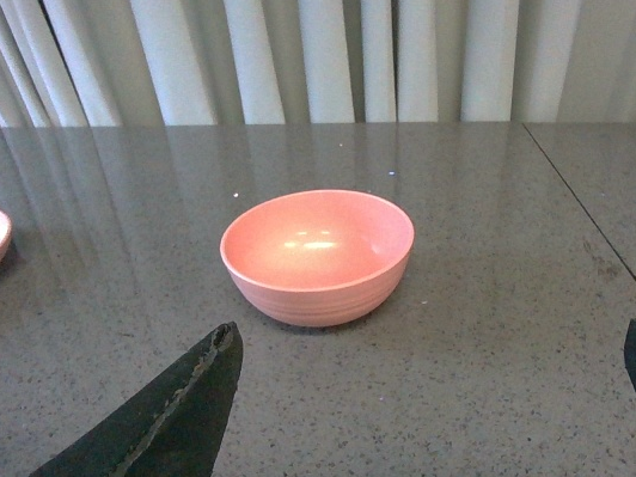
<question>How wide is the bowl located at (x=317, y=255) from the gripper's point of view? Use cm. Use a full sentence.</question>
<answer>The breadth of the bowl located at (x=317, y=255) is about 11.9 cm.</answer>
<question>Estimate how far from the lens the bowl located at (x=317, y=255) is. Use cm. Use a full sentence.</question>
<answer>The camera sees the bowl located at (x=317, y=255) at a depth of 38.9 cm.</answer>
